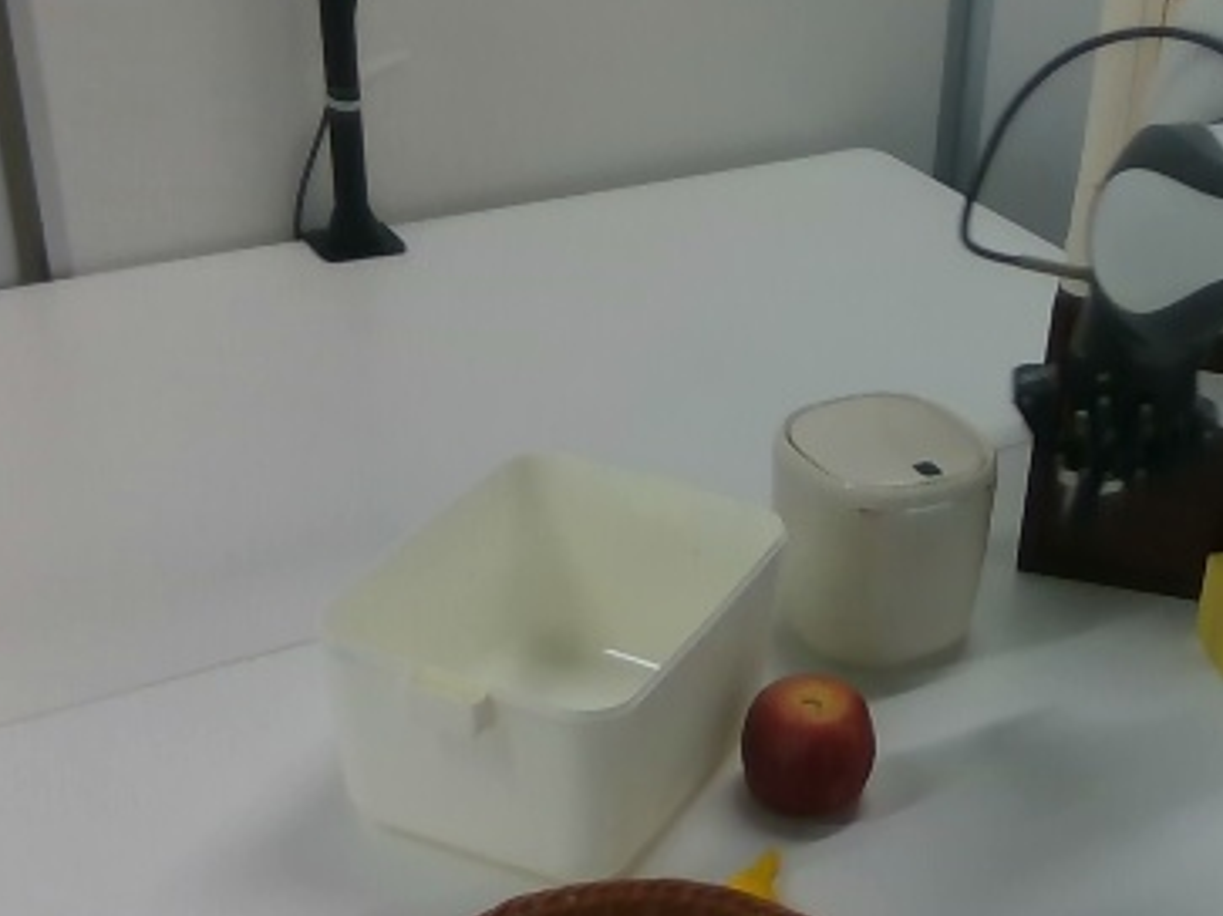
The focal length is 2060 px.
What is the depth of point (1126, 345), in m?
1.119
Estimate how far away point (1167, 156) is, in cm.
92.5
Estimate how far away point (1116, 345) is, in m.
1.122
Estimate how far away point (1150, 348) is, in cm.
111.7
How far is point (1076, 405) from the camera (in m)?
1.180
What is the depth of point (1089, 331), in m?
1.135
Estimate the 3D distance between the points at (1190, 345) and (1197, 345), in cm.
0.7
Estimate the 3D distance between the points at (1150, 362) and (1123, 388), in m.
0.049
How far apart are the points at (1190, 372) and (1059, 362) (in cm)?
7.5
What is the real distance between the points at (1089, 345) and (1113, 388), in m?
0.041
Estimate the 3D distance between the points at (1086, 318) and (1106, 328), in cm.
2.0
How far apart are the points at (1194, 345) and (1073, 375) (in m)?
0.077
